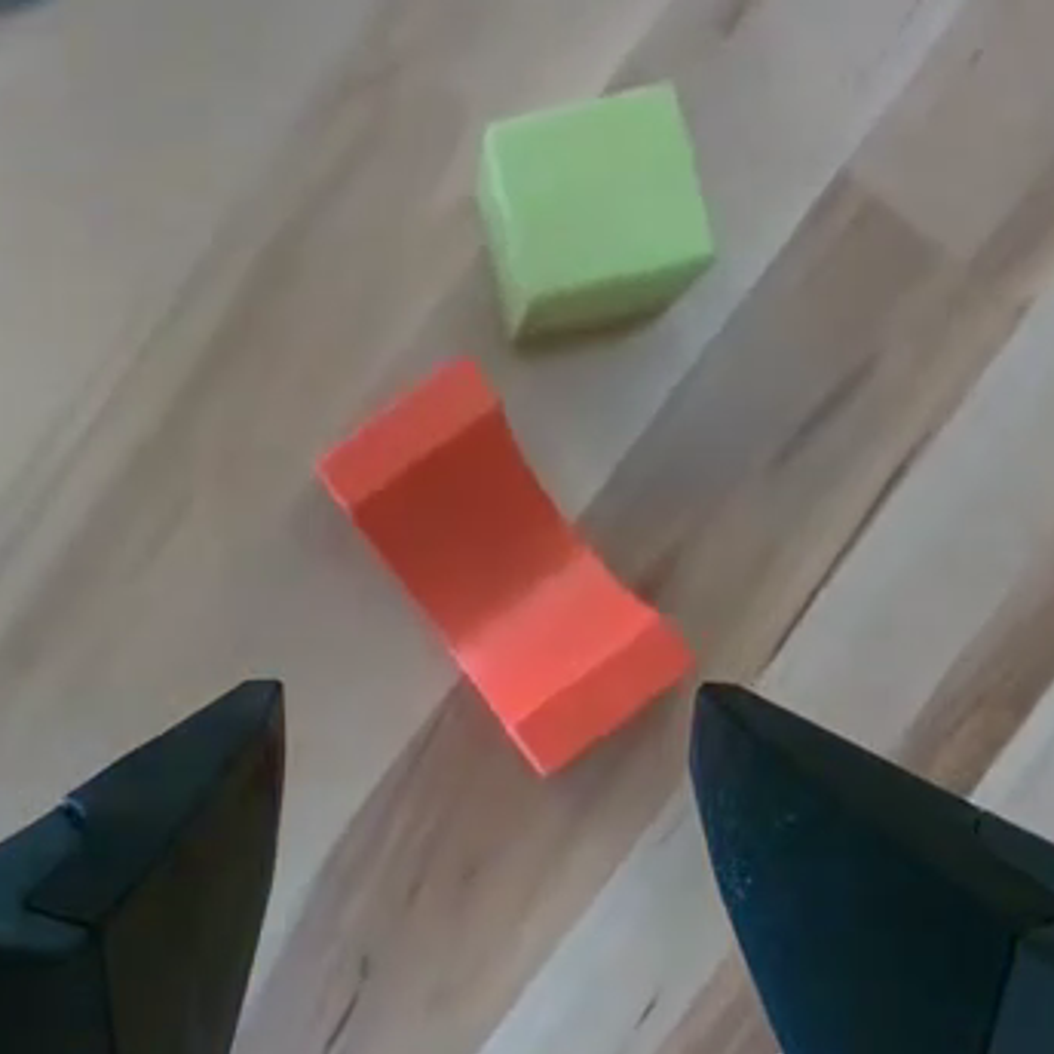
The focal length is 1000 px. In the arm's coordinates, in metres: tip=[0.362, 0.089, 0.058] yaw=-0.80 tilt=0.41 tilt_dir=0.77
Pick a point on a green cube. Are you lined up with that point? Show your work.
Green cube: pixel (586, 194)
Going straight down, the gripper lands at: (477, 694)
Gap right in the picture ≈ 0.018 m
Gap up in the picture ≈ 0.079 m
Picture right, in the arm's axes = (cos(yaw), sin(yaw)) = (cos(-0.80), sin(-0.80)) = (0.697, -0.717)
Picture up, in the arm's axes = (-sin(yaw), cos(yaw)) = (0.717, 0.697)
Move = gap right · picture right + gap up · picture up = 0.018 · (0.697, -0.717) + 0.079 · (0.717, 0.697) = (0.069, 0.042) m
Goal = tip + move = (0.362, 0.089) + (0.069, 0.042) = (0.431, 0.131) m
Distance to move = √(0.069² + 0.042²) = 0.081 m
Lined up (within 0.02 m)? 0.081 ≥ 0.02, so no
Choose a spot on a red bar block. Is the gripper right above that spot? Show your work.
Red bar block: pixel (568, 648)
Going straight down, the gripper lands at: (477, 694)
Gap right in the picture ≈ 0.015 m
Gap up in the picture ≈ 0.008 m
Picture right, in the arm's axes = (cos(yaw), sin(yaw)) = (cos(-0.80), sin(-0.80)) = (0.697, -0.717)
Picture up, in the arm's axes = (-sin(yaw), cos(yaw)) = (0.717, 0.697)
Move = gap right · picture right + gap up · picture up = 0.015 · (0.697, -0.717) + 0.008 · (0.717, 0.697) = (0.016, -0.005) m
Goal = tip + move = (0.362, 0.089) + (0.016, -0.005) = (0.378, 0.084) m
Distance to move = √(0.016² + (-0.005)²) = 0.017 m
Lined up (within 0.02 m)? 0.017 < 0.02, so yes
